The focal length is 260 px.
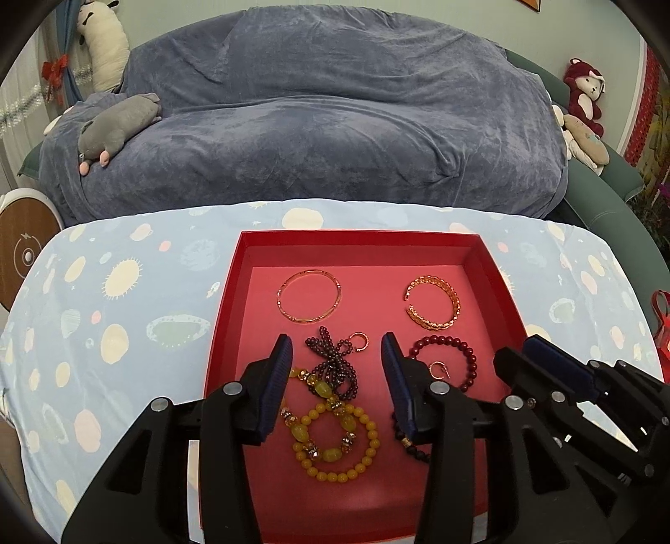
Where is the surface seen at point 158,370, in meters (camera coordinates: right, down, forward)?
(-0.162, 0.090, 0.182)

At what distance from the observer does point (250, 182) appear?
688 mm

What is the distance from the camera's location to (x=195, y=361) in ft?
0.63

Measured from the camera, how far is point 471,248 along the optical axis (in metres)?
0.25

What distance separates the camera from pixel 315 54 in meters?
0.77

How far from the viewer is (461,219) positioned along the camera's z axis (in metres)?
0.33

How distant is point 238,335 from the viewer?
0.674 feet

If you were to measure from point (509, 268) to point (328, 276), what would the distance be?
23.3 centimetres

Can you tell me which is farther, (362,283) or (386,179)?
(386,179)

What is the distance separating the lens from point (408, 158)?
68.9 centimetres

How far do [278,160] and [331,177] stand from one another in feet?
0.52

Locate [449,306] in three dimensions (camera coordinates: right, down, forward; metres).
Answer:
(0.115, 0.034, 0.240)

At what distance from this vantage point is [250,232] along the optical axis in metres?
0.23

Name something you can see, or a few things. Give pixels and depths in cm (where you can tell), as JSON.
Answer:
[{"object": "thin gold bangle", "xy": [308, 301]}, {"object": "light blue patterned cloth", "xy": [104, 314]}, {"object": "purple bead strand", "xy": [332, 368]}, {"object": "small gold earring", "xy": [359, 342], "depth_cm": 21.4}, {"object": "red tray", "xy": [228, 288], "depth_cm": 19.0}, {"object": "gold cuff", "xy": [434, 308], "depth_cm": 23.8}]

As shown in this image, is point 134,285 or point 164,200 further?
point 164,200

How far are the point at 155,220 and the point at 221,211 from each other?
0.11 meters

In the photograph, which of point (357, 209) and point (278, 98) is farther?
point (278, 98)

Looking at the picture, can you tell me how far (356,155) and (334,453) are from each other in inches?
27.54
